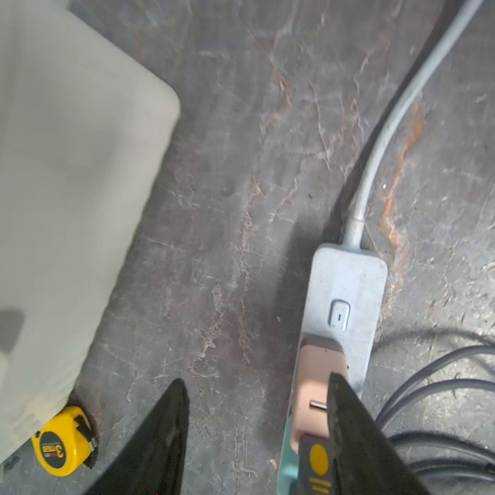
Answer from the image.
need width of the yellow tape measure
[m] A rough figure will do.

Something like 0.06 m.

What distance is the pink charger from the camera at, in m? A rough figure will do.

That's 0.14 m.

Which one's nearer, the yellow tape measure or the power strip?

The power strip, it seems.

Distance between the pink charger at pixel (314, 386) and the yellow tape measure at pixel (63, 446) please
[m] A rough figure will do.

approx 0.27 m

